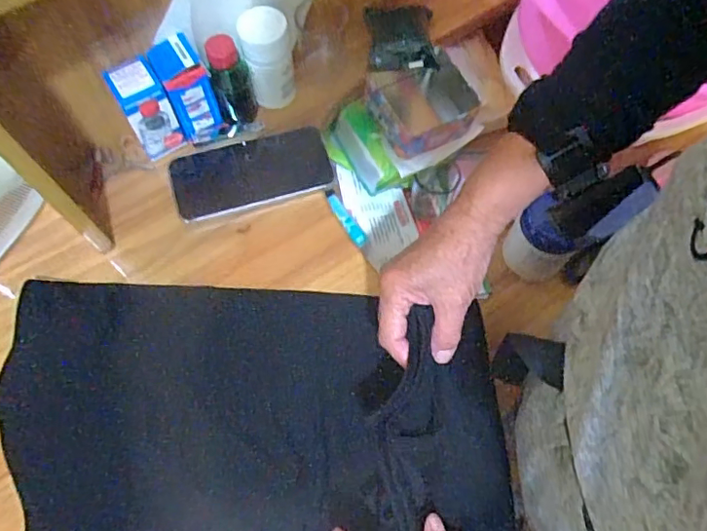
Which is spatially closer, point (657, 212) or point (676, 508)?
point (676, 508)

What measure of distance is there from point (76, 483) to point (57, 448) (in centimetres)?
3.6

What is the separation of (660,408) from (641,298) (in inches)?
2.06

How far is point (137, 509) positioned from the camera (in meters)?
0.462

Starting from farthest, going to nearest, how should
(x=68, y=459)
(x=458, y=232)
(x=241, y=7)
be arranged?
(x=241, y=7) → (x=68, y=459) → (x=458, y=232)

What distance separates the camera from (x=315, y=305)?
519mm

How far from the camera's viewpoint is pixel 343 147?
0.645 metres

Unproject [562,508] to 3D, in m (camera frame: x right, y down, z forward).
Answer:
(0.127, 0.147, 0.333)

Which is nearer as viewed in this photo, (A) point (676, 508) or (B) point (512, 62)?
(A) point (676, 508)

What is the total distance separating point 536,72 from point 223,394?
18.91 inches

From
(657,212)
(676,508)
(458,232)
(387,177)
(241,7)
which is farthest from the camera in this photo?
(387,177)

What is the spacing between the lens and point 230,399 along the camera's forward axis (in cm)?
50.1

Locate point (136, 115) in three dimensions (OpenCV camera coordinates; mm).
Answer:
(-203, -140, 513)

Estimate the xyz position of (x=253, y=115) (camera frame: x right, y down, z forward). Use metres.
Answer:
(-0.109, -0.164, 0.600)

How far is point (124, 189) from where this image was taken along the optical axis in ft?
1.863

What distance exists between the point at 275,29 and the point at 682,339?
1.441 ft

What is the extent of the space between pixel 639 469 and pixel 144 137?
50.5 cm

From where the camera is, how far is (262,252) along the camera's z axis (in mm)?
539

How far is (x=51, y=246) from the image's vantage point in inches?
21.68

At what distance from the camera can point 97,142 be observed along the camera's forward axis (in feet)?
1.844

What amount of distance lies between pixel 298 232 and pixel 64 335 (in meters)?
0.236

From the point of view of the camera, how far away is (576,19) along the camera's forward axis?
0.681 metres

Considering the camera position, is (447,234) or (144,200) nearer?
(447,234)
